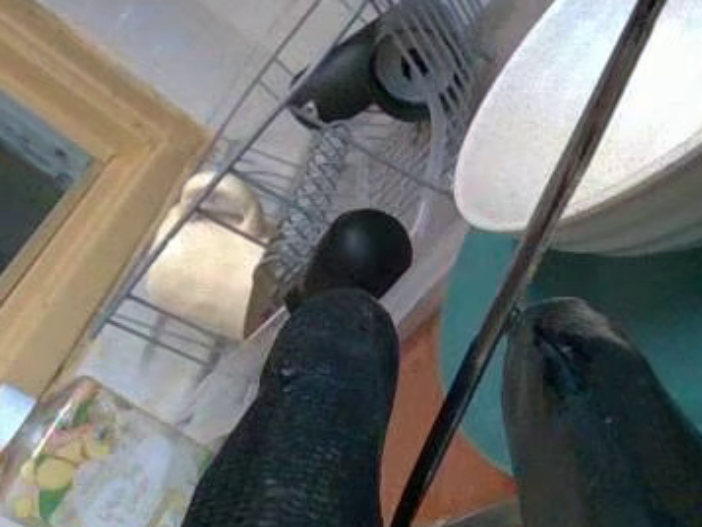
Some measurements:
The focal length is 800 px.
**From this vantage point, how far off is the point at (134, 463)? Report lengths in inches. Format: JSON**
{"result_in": 15.4}

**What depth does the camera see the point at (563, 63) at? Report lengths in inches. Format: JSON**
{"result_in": 11.5}

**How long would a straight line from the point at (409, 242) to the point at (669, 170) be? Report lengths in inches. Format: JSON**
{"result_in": 10.2}

